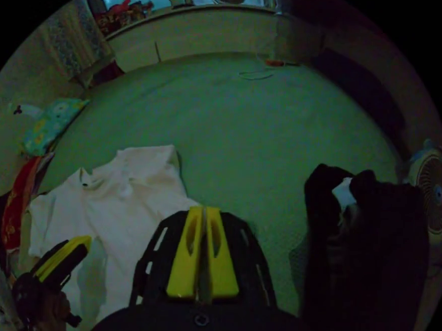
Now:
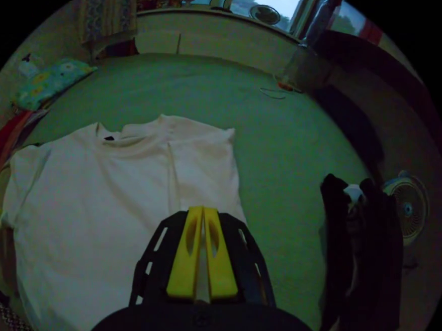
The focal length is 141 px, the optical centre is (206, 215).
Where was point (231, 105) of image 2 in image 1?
[193, 110]
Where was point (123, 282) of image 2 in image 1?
[100, 295]
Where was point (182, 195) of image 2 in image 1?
[129, 229]
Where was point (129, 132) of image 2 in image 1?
[97, 175]
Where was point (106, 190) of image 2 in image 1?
[87, 228]
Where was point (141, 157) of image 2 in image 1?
[105, 197]
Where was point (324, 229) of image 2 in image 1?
[303, 251]
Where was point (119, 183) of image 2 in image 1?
[93, 222]
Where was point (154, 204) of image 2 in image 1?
[112, 238]
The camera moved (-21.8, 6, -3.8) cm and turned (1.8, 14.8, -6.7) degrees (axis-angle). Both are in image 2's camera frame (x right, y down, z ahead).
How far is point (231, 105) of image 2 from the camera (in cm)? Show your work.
Match in image 1: (193, 110)
Lens distortion: too large to triangulate
Estimated depth ≈ 47.1 cm
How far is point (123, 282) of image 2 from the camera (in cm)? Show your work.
Match in image 1: (100, 295)
Lens distortion: too large to triangulate
Estimated depth ≈ 22.9 cm
